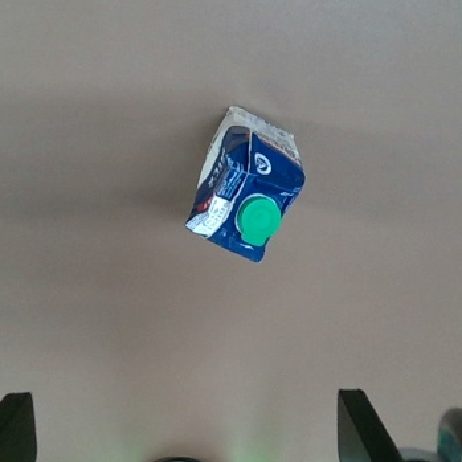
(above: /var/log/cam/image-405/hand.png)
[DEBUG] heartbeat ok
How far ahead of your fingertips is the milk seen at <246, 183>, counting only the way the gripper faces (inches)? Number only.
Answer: 8.3
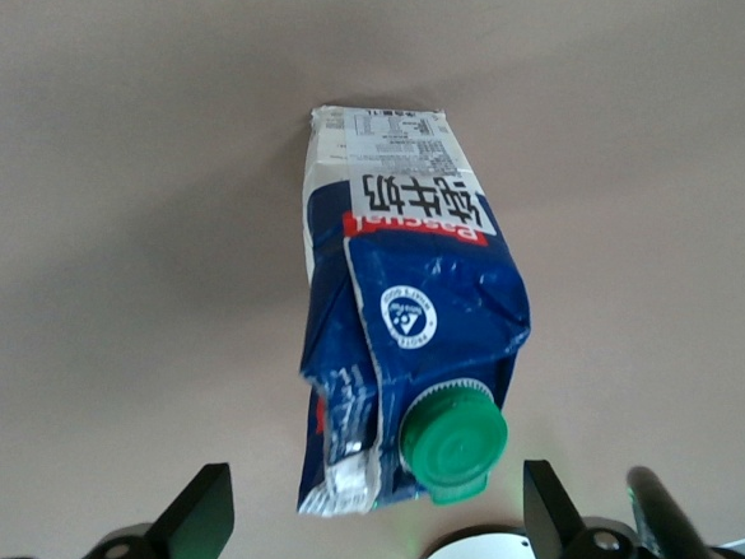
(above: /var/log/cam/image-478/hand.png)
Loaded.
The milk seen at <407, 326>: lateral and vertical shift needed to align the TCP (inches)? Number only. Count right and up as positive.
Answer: 0.4, 2.1
